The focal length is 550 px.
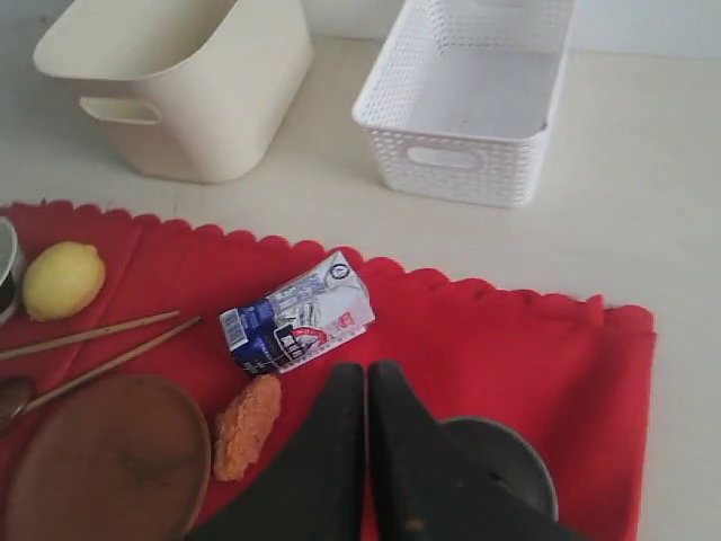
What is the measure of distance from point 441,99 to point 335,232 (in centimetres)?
17.7

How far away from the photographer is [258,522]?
0.210 feet

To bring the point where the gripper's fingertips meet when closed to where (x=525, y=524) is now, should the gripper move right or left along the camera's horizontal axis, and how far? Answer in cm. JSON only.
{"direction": "right", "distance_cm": 1.7}

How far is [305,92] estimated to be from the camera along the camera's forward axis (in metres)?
0.600

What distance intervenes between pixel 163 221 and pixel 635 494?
1.442ft

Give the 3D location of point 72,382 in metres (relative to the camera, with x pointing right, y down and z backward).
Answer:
(-0.226, 0.107, -0.445)

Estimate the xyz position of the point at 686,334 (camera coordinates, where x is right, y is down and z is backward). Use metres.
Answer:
(0.218, 0.057, -0.372)

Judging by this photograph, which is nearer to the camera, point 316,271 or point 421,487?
point 421,487

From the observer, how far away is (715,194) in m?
0.426

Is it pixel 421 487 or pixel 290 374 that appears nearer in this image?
pixel 421 487

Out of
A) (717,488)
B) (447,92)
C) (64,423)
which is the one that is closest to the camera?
(717,488)

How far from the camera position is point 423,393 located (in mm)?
381

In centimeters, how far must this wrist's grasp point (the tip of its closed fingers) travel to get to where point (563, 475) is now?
25.7

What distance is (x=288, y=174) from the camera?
53.8 centimetres

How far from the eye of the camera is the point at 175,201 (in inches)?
21.65

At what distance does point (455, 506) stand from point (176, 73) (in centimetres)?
42.6

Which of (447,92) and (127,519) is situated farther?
(447,92)

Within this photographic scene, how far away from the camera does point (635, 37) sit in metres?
0.512

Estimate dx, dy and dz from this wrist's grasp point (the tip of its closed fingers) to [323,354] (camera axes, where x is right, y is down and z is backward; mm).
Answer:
(-27, 46, -295)

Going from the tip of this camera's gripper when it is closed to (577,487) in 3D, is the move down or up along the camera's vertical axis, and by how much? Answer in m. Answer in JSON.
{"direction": "down", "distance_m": 0.103}

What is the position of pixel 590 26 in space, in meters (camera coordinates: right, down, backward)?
(0.215, -0.205, -0.519)

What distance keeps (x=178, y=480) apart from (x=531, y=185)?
0.335m

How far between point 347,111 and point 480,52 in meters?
0.148

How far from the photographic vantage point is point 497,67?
55.4 cm

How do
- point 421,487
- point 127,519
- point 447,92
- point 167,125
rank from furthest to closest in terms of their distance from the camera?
point 447,92
point 167,125
point 127,519
point 421,487

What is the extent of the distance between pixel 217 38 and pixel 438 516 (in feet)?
1.459

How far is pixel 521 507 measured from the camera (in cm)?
6.6
